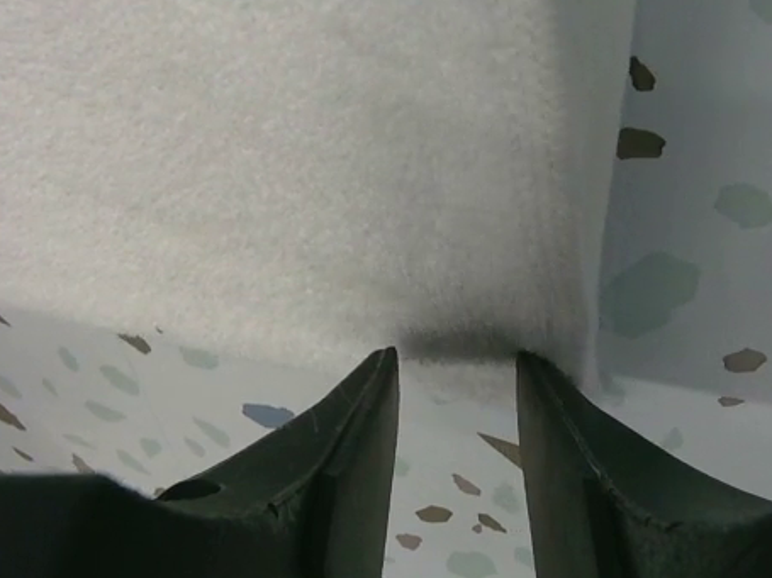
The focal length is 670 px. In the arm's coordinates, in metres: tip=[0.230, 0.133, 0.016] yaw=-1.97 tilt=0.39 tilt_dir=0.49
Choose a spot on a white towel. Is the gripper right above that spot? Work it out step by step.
White towel: pixel (285, 116)
Where the gripper would land: (470, 339)
Gap right in the picture ≈ -0.040 m
Gap up in the picture ≈ 0.051 m
Picture right, in the arm's axes = (cos(yaw), sin(yaw)) = (cos(-1.97), sin(-1.97)) = (-0.389, -0.921)
Picture up, in the arm's axes = (-sin(yaw), cos(yaw)) = (0.921, -0.389)
Move = gap right · picture right + gap up · picture up = -0.040 · (-0.389, -0.921) + 0.051 · (0.921, -0.389) = (0.063, 0.017) m
Goal = tip + move = (0.230, 0.133) + (0.063, 0.017) = (0.293, 0.150) m
Length of the move = √(0.063² + 0.017²) = 0.065 m
Lined up (within 0.02 m)? 0.065 ≥ 0.02, so no
